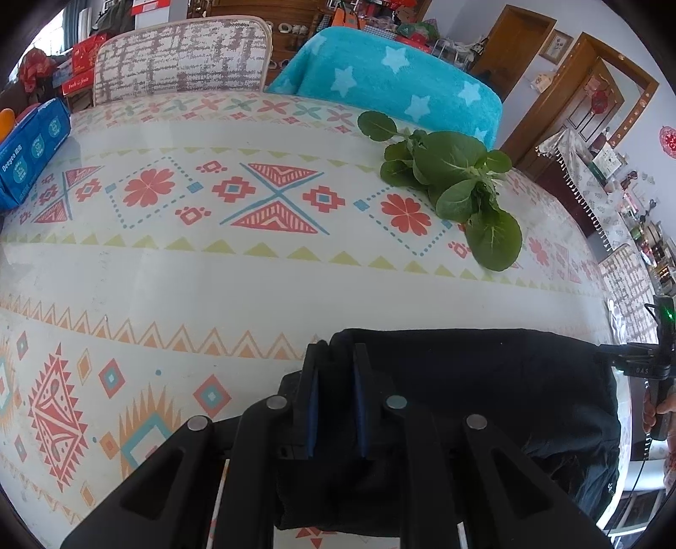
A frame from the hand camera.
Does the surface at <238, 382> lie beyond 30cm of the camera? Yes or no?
no
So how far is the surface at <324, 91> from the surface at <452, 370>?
50.3cm
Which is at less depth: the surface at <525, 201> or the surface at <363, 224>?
the surface at <363, 224>
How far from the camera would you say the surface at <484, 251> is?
25.1cm
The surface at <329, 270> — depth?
19.0cm
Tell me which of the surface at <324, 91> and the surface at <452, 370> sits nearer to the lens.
the surface at <452, 370>
